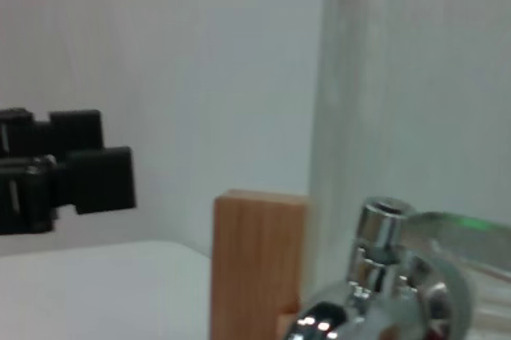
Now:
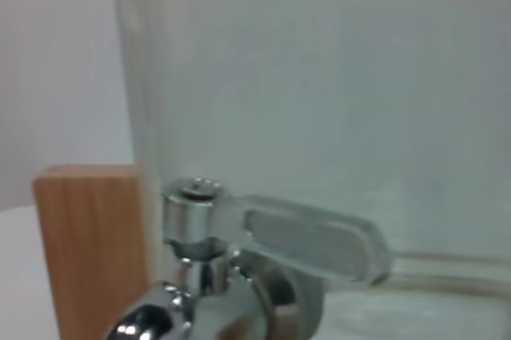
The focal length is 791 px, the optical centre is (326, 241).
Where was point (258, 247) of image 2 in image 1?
[442, 254]
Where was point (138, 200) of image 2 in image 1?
[297, 224]
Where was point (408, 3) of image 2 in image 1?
out of view
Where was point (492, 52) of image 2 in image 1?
out of view
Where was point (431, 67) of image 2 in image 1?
out of view
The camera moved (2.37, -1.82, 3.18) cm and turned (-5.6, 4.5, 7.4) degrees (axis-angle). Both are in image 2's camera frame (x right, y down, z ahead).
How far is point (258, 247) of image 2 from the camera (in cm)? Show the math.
In image 1: (442, 254)
Lens distortion: small
Corrected for the turn = (442, 254) rotated by (5.6, -4.5, -7.4) degrees = (375, 166)
Parallax in x = 375 - 258 = 117 px
Pixels from centre = 375 - 326 = 49 px
Depth = (focal length × move right - pixels from centre × move ahead) / parallax = (791 × 2.37 - 49 × 3.18) / 117 = (1874.67 - 155.82) / 117 = 1718.85 / 117 = 14.7 cm
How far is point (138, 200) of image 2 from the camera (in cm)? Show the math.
In image 1: (297, 224)
Lens distortion: small
Corrected for the turn = (297, 224) rotated by (5.6, -4.5, -7.4) degrees = (227, 154)
Parallax in x = 227 - 138 = 89 px
Pixels from centre = 227 - 326 = -99 px
Depth = (focal length × move right - pixels from centre × move ahead) / parallax = (791 × 2.37 - (-99) × 3.18) / 89 = (1874.67 - (-314.82)) / 89 = 2189.49 / 89 = 24.6 cm
